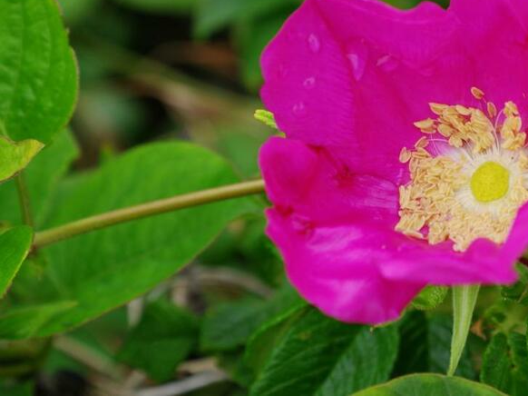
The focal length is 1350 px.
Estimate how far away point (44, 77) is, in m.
0.28
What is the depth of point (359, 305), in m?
0.23
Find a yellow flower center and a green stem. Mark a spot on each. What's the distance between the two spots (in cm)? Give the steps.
Yellow flower center: pixel (474, 173), depth ≈ 27.8 cm
Green stem: pixel (144, 211), depth ≈ 27.3 cm
Difference across the image ≈ 6.7 cm
Depth difference = 27.8 - 27.3 = 0.5 cm
Total distance = √(difference across the image² + depth difference²) = √(6.7² + 0.5²) = 6.7 cm
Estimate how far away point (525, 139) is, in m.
0.27
